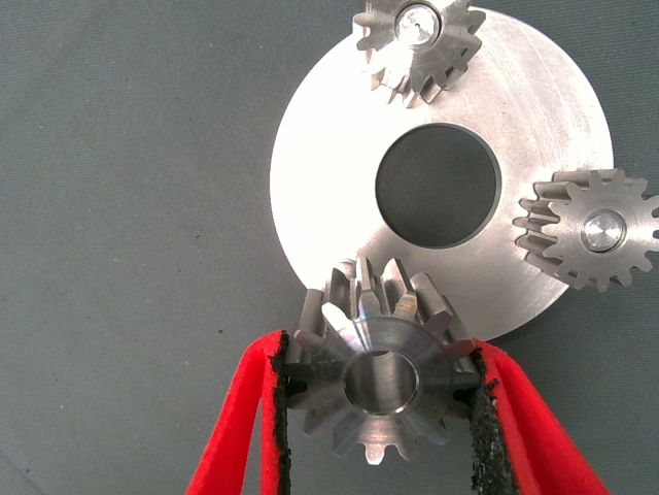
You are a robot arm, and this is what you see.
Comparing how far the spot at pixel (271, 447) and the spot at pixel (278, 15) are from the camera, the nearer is the spot at pixel (271, 447).
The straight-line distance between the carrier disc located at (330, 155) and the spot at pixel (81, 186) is 0.11 m.
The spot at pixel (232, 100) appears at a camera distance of 0.16 m.
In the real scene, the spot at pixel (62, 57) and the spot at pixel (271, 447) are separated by 0.18 m, point to point.
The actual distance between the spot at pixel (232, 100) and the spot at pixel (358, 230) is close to 0.07 m.
